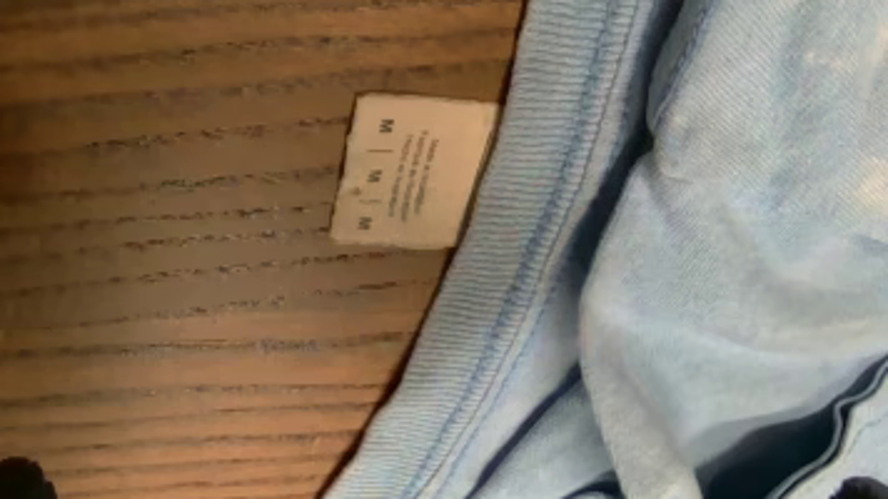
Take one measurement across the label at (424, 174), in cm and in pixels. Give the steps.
Real span ~ 2.3 cm
Edge pixels: (346, 159), (476, 184)
Apparent span = sqrt((476 - 346)**2 + (184 - 159)**2) = 132 px
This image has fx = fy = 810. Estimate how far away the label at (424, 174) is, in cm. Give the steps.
Distance = focal length * real span / apparent span = 810 * 2.3 / 132 = 14.1 cm
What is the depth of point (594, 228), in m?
0.14
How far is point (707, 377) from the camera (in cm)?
16.4
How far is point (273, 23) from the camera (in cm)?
11.4
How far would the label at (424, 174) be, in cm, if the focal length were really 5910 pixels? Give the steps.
Distance = focal length * real span / apparent span = 5910 * 2.3 / 132 = 103.0 cm
